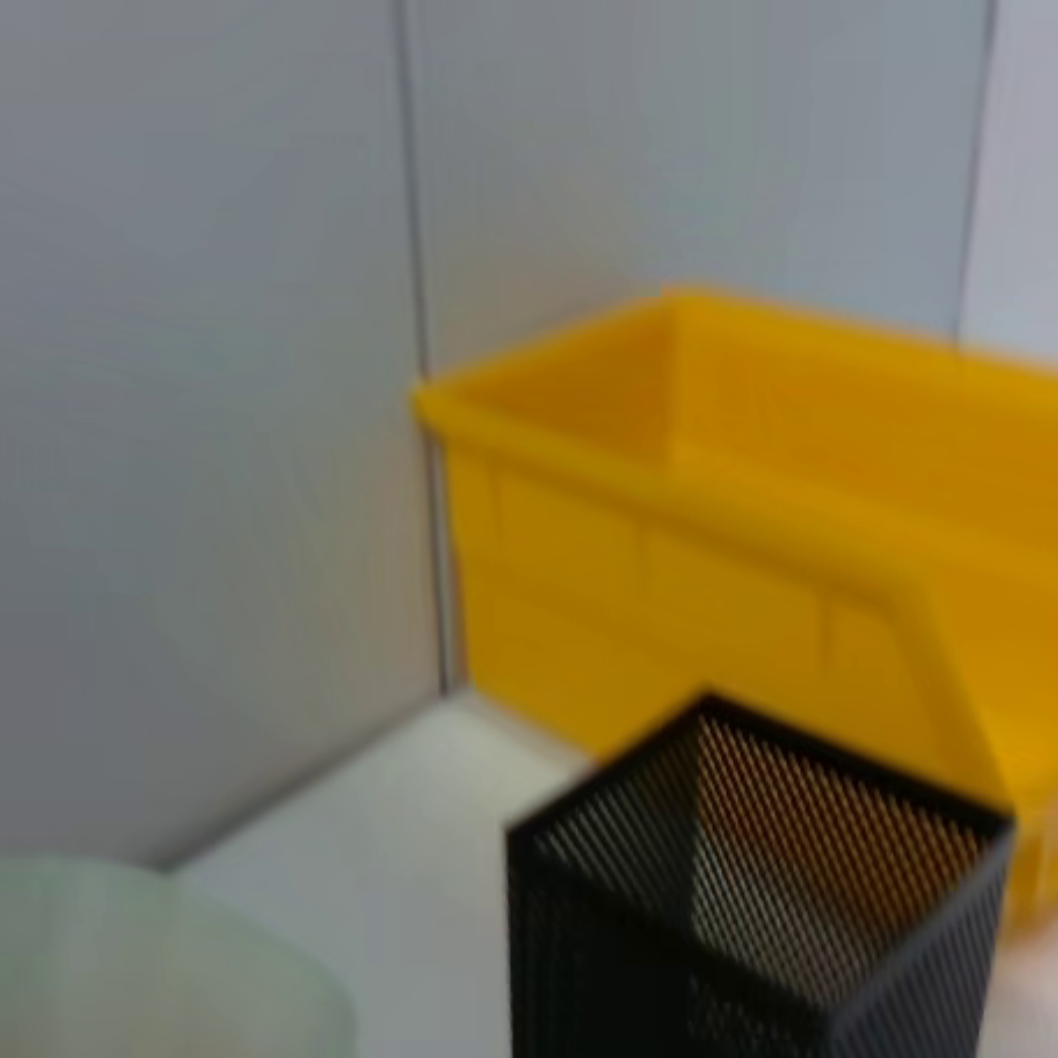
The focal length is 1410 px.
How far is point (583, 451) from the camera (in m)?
0.419
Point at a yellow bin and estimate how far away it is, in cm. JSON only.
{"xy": [736, 513], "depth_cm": 38.0}
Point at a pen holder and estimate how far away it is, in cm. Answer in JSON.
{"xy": [759, 931], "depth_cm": 33.4}
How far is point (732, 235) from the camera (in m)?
0.569
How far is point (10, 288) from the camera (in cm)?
35.2
